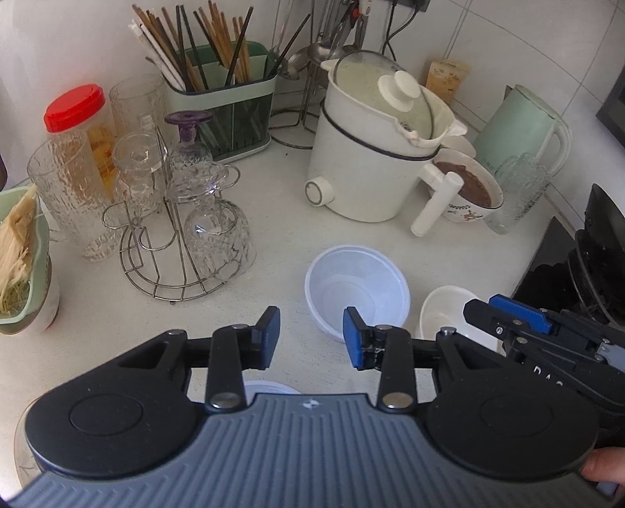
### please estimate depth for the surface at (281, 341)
301 millimeters

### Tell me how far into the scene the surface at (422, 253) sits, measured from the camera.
415 millimeters

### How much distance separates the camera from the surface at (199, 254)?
270 millimeters

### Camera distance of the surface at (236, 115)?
388 millimeters

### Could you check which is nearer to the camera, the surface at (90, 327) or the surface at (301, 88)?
the surface at (90, 327)

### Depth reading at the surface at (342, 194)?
387 millimeters

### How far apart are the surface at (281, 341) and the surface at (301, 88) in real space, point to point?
482 millimeters

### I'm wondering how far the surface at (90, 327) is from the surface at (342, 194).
361 millimeters

